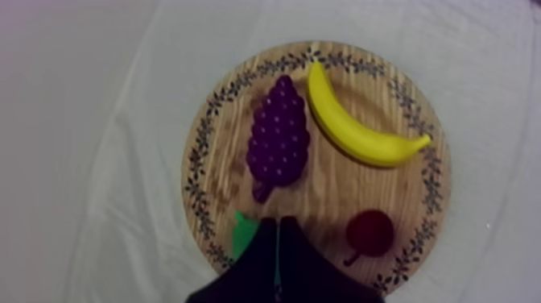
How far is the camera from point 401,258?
0.313 meters

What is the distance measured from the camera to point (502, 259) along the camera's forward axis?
274 millimetres

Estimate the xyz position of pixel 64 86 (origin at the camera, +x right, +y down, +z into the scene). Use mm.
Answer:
(-285, -94, 355)

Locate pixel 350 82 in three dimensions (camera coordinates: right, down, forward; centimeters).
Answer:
(9.5, -8.4, 35.2)

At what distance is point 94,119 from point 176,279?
0.265 meters

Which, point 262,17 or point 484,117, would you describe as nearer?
point 484,117

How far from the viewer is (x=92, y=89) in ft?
1.296

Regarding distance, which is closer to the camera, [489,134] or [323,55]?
[489,134]

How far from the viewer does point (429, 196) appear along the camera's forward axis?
311 mm

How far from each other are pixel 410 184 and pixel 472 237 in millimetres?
102

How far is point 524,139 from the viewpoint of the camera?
0.910 ft

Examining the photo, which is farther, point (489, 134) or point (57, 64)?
point (57, 64)

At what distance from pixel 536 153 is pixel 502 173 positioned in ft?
0.184

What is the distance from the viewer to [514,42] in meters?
0.285

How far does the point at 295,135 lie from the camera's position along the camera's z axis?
336 mm

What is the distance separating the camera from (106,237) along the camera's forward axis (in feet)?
1.493

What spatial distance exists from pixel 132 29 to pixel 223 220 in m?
0.322

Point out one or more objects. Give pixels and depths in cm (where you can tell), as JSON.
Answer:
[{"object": "board", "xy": [334, 197], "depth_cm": 35.0}, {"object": "grapes", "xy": [278, 145], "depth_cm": 33.6}, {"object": "green fruit", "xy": [244, 234]}]
